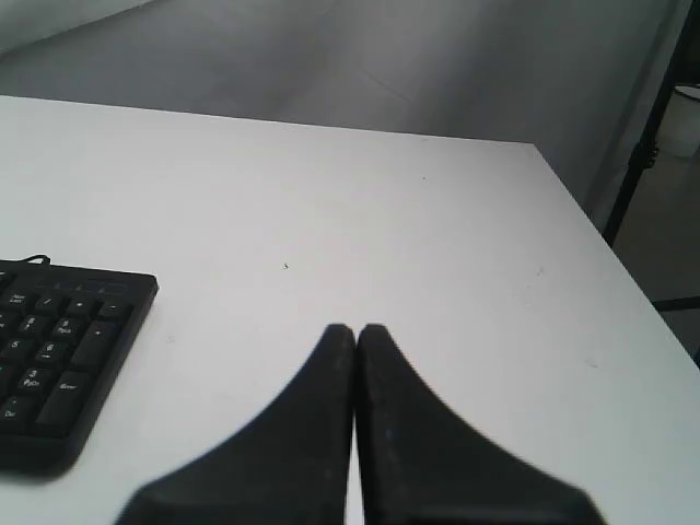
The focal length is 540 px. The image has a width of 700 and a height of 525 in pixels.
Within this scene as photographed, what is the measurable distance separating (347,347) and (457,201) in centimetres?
46.1

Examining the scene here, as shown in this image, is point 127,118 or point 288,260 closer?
point 288,260

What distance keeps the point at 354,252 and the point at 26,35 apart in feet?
2.137

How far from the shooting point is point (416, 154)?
63.0 cm

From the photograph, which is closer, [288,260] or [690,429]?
[690,429]

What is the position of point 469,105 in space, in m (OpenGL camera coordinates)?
(0.190, 0.214, -0.851)

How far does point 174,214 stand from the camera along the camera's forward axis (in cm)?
46.8

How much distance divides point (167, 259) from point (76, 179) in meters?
0.152

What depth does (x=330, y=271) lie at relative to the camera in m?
0.427

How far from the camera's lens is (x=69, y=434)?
0.269 meters

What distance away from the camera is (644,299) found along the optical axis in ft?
1.456

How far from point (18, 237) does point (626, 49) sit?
823 millimetres

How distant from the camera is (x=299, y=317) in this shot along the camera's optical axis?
0.379m

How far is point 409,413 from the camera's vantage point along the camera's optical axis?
0.078m

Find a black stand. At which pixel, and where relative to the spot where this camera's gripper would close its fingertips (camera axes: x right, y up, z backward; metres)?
(645, 143), offset (0.475, 0.190, -0.753)

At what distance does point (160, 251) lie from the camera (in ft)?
1.391

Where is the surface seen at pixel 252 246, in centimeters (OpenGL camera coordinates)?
(-8.0, -0.4, -44.2)

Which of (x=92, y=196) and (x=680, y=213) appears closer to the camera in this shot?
(x=92, y=196)
